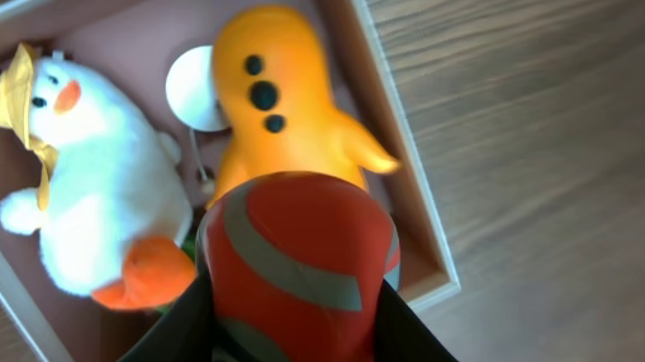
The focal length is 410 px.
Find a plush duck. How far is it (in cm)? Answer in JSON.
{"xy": [108, 206], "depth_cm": 19.6}
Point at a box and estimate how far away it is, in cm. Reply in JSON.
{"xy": [141, 6], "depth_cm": 23.9}
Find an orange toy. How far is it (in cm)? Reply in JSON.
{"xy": [297, 136], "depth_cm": 19.7}
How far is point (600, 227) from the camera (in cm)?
30.5
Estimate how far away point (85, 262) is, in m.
0.20
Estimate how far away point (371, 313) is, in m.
0.08
